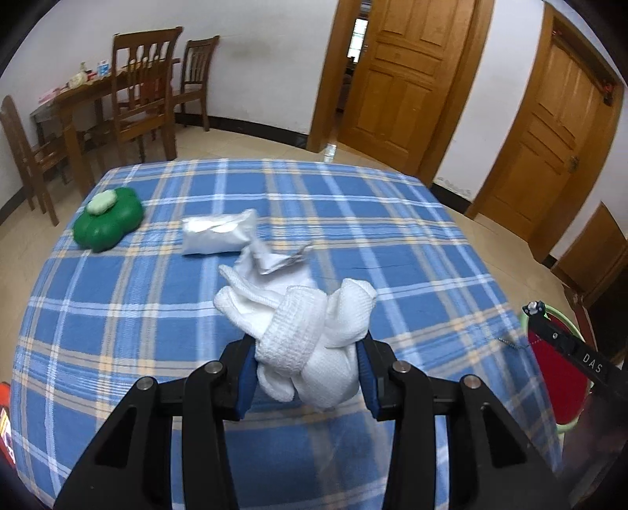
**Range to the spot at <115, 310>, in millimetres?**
about 147mm

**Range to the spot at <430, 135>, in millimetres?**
about 1465mm

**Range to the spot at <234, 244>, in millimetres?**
about 199mm

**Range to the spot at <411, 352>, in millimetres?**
about 171mm

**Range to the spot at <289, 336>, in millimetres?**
about 88mm

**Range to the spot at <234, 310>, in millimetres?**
about 100mm

